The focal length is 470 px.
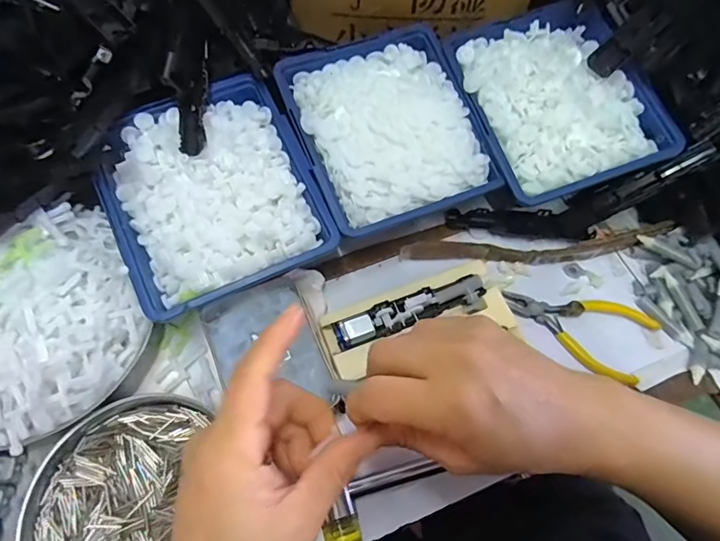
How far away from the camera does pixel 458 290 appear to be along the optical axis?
35.9cm

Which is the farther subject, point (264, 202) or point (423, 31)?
point (423, 31)

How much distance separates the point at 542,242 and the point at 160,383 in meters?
0.326

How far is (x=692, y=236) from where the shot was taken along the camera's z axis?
381 mm

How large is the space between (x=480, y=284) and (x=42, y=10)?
1.201 feet

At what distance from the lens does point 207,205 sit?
1.102 ft

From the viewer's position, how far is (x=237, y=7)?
384 mm

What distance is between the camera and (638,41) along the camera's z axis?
378mm

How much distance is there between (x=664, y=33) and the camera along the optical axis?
1.239 feet

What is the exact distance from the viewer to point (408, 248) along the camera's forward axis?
38.7 cm

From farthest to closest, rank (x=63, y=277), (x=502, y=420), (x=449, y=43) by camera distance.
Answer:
(x=449, y=43) → (x=63, y=277) → (x=502, y=420)

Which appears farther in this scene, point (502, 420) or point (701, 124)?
point (701, 124)

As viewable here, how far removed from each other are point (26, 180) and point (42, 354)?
125 millimetres

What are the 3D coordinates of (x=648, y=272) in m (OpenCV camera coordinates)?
(0.241, 0.001, 0.395)

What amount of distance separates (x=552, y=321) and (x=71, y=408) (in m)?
0.351

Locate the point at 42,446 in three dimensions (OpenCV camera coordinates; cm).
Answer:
(-22.0, 12.2, 32.6)

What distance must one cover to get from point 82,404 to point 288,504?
0.633ft

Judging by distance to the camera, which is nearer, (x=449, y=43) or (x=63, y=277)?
(x=63, y=277)

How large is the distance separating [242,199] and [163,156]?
0.069 m

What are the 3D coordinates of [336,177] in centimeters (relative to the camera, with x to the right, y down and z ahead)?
(-1.8, -7.2, 36.1)

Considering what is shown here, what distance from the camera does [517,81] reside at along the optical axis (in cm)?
37.5

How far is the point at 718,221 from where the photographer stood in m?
0.363

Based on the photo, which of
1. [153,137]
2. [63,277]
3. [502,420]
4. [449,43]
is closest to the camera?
[502,420]
